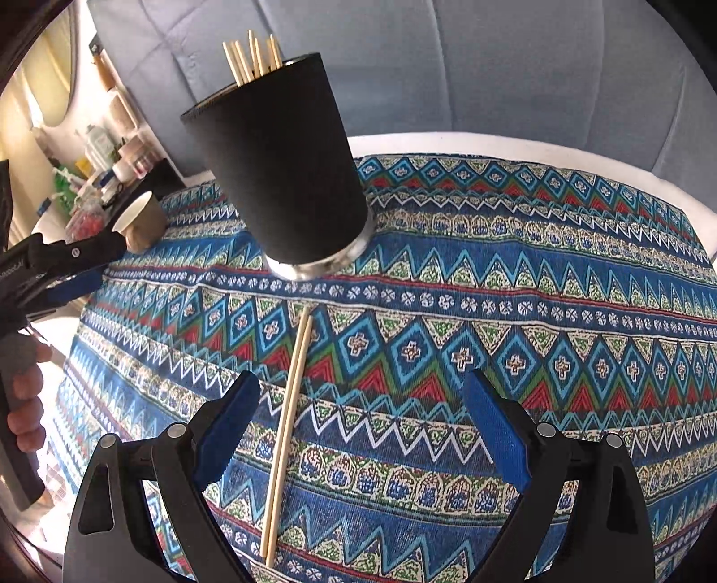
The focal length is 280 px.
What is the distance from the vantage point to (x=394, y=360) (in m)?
0.178

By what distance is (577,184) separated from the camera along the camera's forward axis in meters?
0.215

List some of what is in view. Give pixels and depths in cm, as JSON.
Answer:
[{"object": "black cup", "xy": [278, 171], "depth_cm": 15.5}, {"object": "patterned cloth", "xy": [538, 287], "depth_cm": 17.5}]

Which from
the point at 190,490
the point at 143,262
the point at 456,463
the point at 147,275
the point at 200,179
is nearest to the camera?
the point at 190,490

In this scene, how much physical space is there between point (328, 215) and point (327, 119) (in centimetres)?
7.2

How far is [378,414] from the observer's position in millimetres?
160

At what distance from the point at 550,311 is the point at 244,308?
0.250 meters

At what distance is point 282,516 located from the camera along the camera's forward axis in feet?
0.431

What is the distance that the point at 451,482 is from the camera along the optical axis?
0.127 meters

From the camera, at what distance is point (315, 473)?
146 millimetres

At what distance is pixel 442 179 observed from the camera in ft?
0.880

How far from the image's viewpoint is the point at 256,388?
4.22 inches

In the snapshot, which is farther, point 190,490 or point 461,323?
point 461,323

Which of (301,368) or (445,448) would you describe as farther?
(301,368)

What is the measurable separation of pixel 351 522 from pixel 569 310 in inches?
8.15

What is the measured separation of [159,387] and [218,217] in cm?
23.7

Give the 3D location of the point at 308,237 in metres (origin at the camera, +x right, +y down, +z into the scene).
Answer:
(-0.038, -0.047, 0.206)

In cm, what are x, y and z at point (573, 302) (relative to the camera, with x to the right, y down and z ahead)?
(16.4, 0.3, 16.3)
